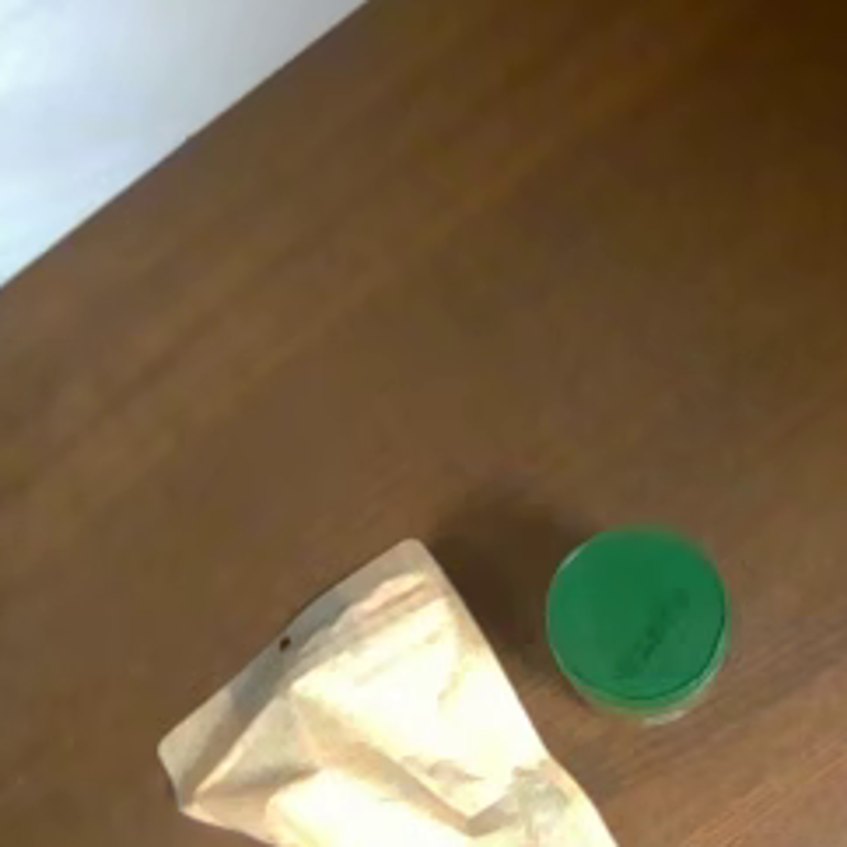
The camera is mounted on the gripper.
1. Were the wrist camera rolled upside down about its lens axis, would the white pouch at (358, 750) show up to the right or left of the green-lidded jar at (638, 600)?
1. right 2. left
1
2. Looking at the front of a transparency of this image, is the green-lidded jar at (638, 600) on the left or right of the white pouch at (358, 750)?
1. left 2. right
2
